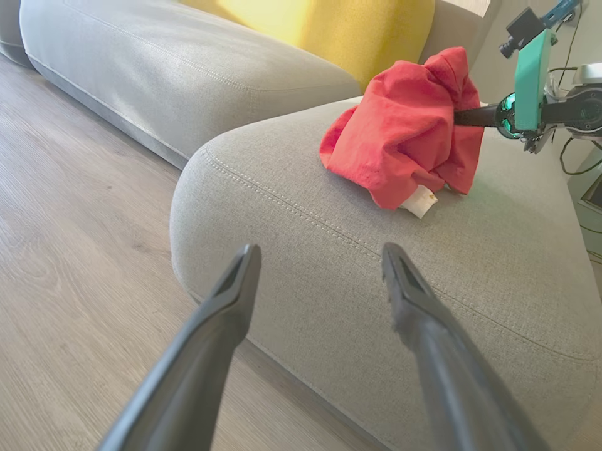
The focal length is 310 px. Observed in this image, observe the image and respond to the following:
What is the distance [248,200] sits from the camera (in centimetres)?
35.4

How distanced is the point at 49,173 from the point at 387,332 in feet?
3.008

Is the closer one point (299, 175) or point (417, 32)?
point (299, 175)

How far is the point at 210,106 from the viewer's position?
678 millimetres

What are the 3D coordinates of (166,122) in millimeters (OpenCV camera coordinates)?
(-331, -255, 780)

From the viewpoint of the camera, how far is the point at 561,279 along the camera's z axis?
285 mm

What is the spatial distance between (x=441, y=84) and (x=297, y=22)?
3.037 ft

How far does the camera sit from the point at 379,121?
28.7cm

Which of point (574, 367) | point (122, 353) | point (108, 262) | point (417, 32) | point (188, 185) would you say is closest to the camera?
point (574, 367)

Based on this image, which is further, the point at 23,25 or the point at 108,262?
the point at 23,25

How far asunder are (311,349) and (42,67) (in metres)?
1.360

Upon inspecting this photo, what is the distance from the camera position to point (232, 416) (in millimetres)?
457

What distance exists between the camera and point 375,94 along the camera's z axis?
31.2cm

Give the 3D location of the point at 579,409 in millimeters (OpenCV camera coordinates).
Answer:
(247, 165, 246)

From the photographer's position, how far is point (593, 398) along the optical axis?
0.809 ft

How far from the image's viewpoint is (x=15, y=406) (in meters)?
0.424

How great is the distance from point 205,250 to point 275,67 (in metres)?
0.508
